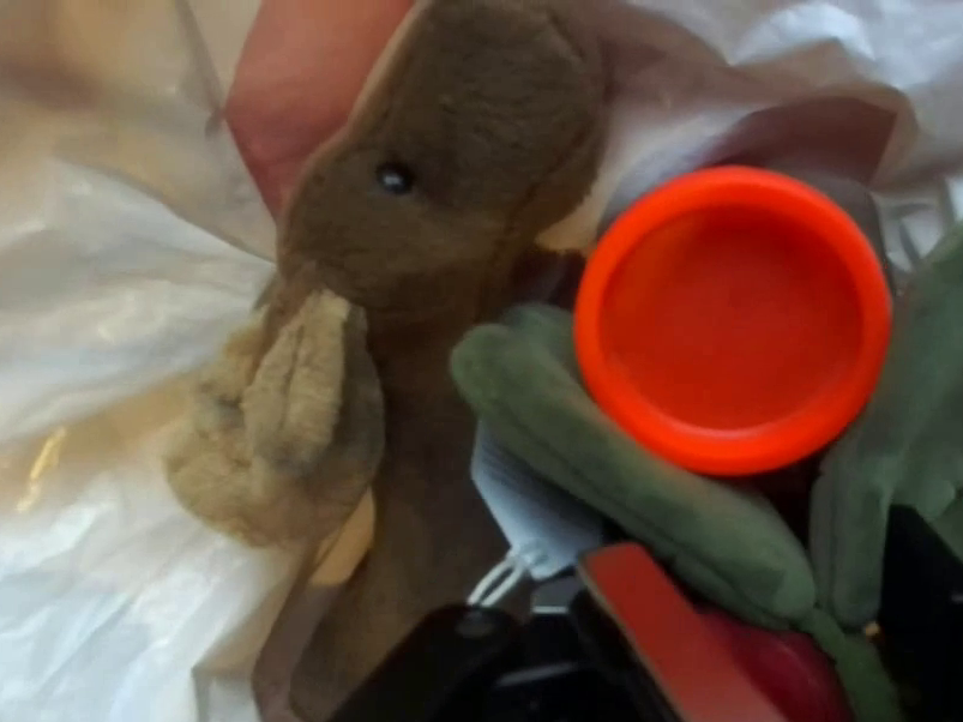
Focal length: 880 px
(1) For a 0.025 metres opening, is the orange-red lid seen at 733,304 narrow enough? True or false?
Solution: False
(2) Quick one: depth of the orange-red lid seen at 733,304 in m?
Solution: Maybe 0.138 metres.
